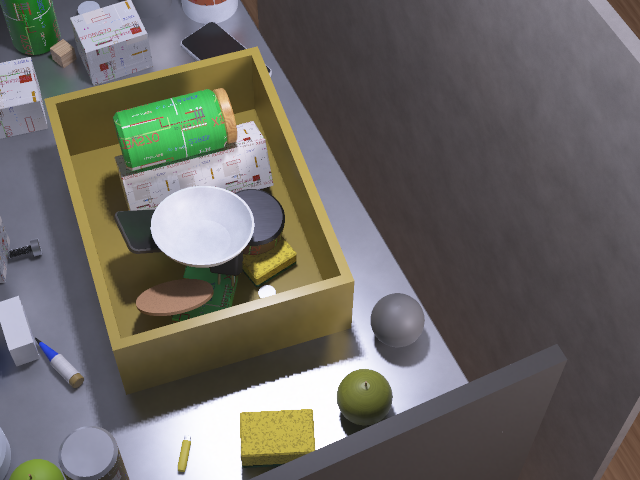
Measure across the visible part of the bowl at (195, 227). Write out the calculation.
True span ≈ 12.9 cm
Edge pixels: (151, 227), (253, 227)
Span in pixels = 253 - 151 = 102 px
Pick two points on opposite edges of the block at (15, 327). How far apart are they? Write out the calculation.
True span ≈ 8.3 cm
Edge pixels: (6, 300), (27, 362)
Span in pixels = √((27 - 6)² + (362 - 300)²) = 65 px
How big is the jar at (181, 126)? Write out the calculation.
True span ≈ 15.2 cm
Edge pixels: (119, 143), (233, 113)
Span in pixels = √((233 - 119)² + (143 - 113)²) = 118 px
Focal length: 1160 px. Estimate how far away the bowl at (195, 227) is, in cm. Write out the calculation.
Depth = focal length × true span / span in pixels = 1160 × 12.9 / 102 = 146.7 cm
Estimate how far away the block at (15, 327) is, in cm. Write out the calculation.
Depth = focal length × true span / span in pixels = 1160 × 8.3 / 65 = 148.1 cm
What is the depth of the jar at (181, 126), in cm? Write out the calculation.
Depth = focal length × true span / span in pixels = 1160 × 15.2 / 118 = 149.4 cm
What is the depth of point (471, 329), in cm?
216.4
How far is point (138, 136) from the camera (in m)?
1.480
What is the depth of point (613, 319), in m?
1.609
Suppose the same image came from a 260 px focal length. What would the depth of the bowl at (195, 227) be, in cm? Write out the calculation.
Depth = focal length × true span / span in pixels = 260 × 12.9 / 102 = 32.9 cm
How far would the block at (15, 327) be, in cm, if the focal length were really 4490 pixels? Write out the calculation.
Depth = focal length × true span / span in pixels = 4490 × 8.3 / 65 = 573.3 cm
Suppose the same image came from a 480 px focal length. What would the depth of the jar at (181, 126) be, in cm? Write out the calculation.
Depth = focal length × true span / span in pixels = 480 × 15.2 / 118 = 61.8 cm
